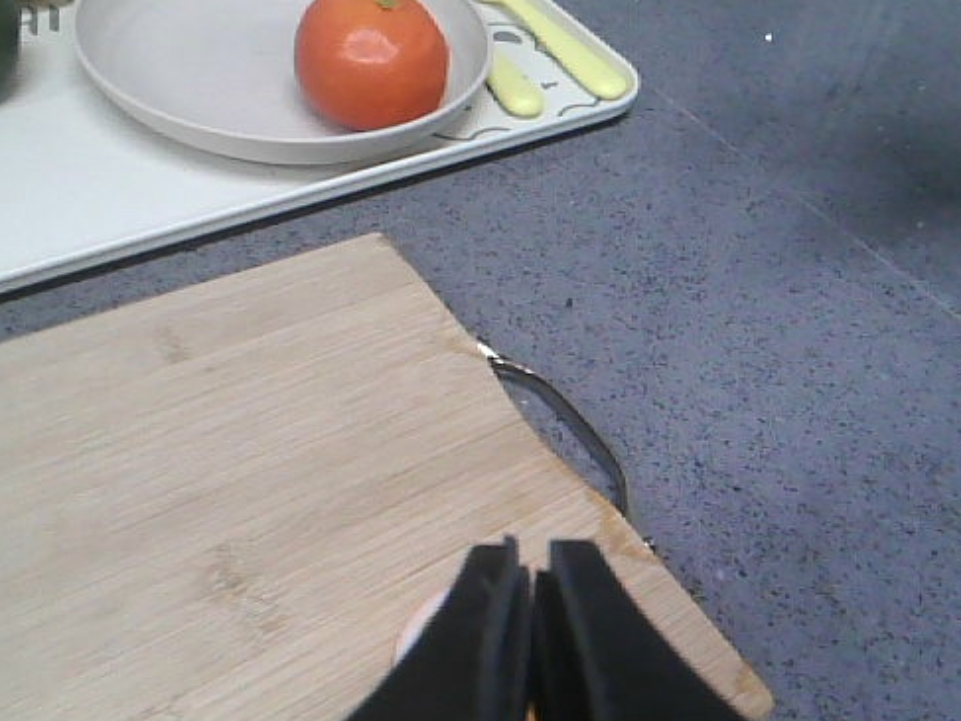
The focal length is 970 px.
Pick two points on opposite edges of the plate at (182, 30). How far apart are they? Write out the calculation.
Real span ≈ 19.1 cm
Edge pixels: (79, 57), (490, 57)
Apparent span = 490 − 79 = 411 px
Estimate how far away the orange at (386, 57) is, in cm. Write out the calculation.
Real span ≈ 6.8 cm
Edge pixels: (295, 57), (446, 57)
Apparent span = 446 − 295 = 151 px
Depth = focal length × real span ÷ apparent span = 970 × 6.8 ÷ 151 = 43.7 cm
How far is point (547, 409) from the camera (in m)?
0.363
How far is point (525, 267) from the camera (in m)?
0.423
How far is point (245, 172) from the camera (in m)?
0.434
